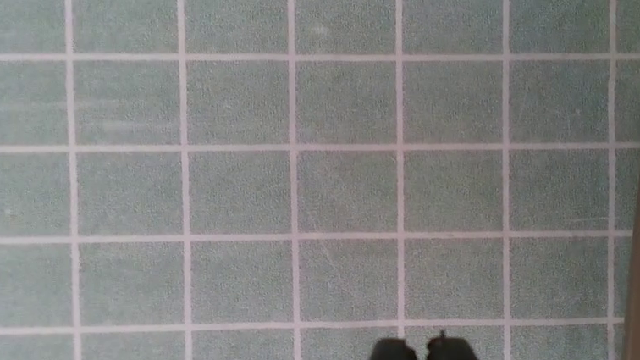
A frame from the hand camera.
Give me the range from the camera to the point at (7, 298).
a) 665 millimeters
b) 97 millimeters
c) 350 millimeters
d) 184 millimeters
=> c
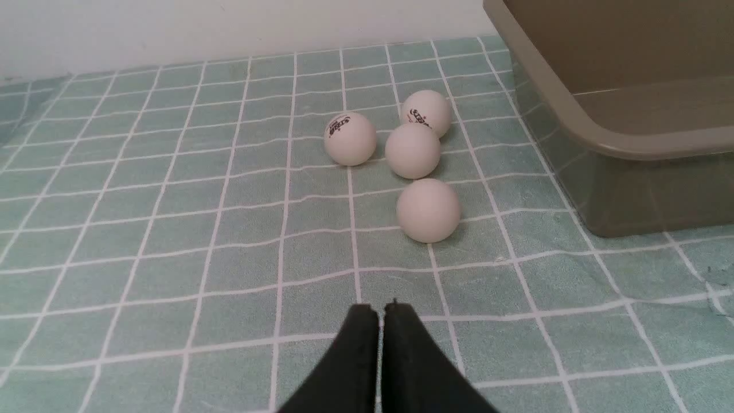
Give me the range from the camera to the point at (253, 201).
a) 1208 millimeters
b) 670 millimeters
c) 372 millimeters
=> c
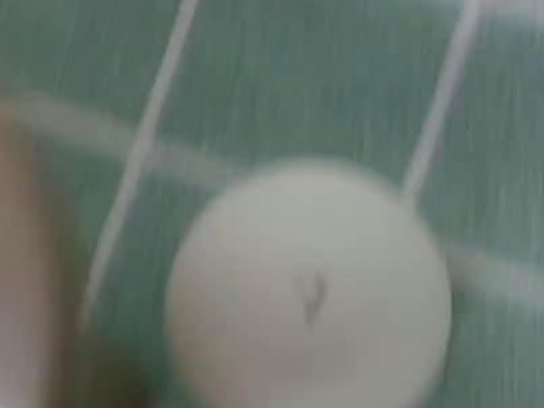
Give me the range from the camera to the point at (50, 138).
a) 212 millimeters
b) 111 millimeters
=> a
